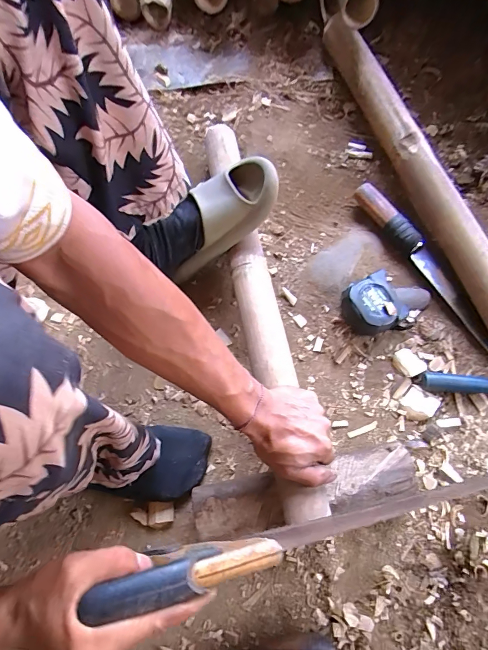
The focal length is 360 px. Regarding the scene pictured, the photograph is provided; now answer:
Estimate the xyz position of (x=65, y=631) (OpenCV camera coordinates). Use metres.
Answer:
(-0.116, 0.201, 0.221)

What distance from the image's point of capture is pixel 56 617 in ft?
0.735

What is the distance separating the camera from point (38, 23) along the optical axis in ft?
1.093

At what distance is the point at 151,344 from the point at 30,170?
13.0 centimetres

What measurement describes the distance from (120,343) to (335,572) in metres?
0.384

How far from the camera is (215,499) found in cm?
41.2

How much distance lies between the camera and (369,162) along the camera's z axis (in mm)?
676

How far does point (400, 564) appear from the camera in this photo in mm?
411

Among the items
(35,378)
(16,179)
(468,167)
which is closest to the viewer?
(35,378)

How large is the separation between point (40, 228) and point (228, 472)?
37.1 centimetres

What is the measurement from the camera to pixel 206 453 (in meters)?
0.483

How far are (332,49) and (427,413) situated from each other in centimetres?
66.7

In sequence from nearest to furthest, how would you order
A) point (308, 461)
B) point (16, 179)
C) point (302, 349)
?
point (16, 179) → point (308, 461) → point (302, 349)

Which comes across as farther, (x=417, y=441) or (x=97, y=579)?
(x=417, y=441)

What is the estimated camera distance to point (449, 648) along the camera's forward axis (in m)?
0.366

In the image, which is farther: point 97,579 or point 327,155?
point 327,155

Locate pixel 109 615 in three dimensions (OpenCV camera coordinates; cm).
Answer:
(-9.1, 19.8, 22.8)

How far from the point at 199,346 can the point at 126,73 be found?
0.266 m

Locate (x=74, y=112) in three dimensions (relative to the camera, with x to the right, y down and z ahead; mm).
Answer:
(-151, -186, 380)

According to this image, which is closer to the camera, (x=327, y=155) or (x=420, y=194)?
(x=420, y=194)

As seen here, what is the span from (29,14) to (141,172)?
0.146 m

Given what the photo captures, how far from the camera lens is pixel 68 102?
0.372 m

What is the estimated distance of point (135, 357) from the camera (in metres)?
0.318
